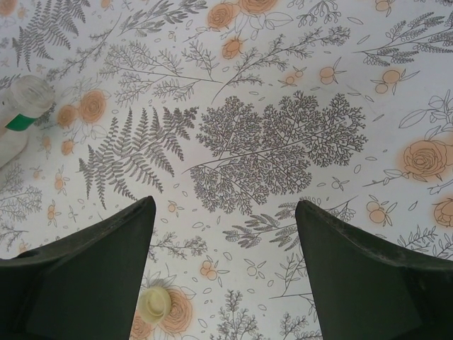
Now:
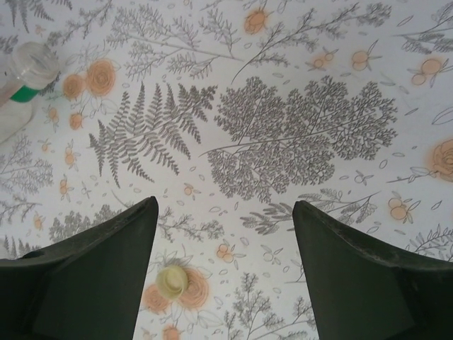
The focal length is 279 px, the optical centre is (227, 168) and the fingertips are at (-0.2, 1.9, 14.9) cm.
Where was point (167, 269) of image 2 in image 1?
[150, 290]
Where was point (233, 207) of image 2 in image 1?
[216, 221]
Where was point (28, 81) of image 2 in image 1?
[24, 110]
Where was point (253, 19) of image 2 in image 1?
[230, 46]
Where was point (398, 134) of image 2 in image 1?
[368, 140]
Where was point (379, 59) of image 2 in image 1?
[344, 73]
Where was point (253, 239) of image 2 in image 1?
[236, 253]
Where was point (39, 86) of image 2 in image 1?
[34, 114]
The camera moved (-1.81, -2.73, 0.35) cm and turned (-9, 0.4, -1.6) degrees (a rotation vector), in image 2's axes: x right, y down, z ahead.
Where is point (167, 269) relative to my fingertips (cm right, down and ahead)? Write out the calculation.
Match in image 1: (150, 290)
Lens distortion: small
Without the rotation = (150, 290) rotated by (9, -0.4, 1.6) degrees = (149, 239)
Disparity in y = 239 - 269 = -30 px
Pixels from centre = 239 - 168 = 71 px
Depth = (focal length * move down - pixels from centre * move ahead) / disparity = (279 * (-2.73) - 71 * 0.35) / (-30) = (-761.67 - 24.85) / (-30) = -786.52 / (-30) = 26.2 cm
Right of the camera = (x - centre x) * depth / focal length = (167 - 227) * 26.2 / 279 = -5.6 cm
Down from the camera = (y - centre y) * depth / focal length = (269 - 168) * 26.2 / 279 = 9.5 cm
From the fingertips = (right, down, depth) - fingertips = (-5.6, 9.5, 26.2) - (-0.2, 1.9, 14.9) = (-5.4, 7.6, 11.3) cm
Is that point where the fingertips would close? no
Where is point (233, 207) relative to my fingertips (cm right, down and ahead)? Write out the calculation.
Match in image 1: (216, 221)
Lens distortion: small
Without the rotation = (216, 221) rotated by (9, -0.4, 1.6) degrees = (213, 176)
Disparity in y = 176 - 207 = -31 px
Pixels from centre = 176 - 168 = 8 px
Depth = (focal length * move down - pixels from centre * move ahead) / disparity = (279 * (-2.73) - 8 * 0.35) / (-31) = (-761.67 - 2.8) / (-31) = -764.47 / (-31) = 24.7 cm
Right of the camera = (x - centre x) * depth / focal length = (233 - 227) * 24.7 / 279 = 0.5 cm
Down from the camera = (y - centre y) * depth / focal length = (207 - 168) * 24.7 / 279 = 3.5 cm
From the fingertips = (right, down, depth) - fingertips = (0.5, 3.5, 24.7) - (-0.2, 1.9, 14.9) = (0.7, 1.6, 9.8) cm
Is that point where the fingertips would close? no
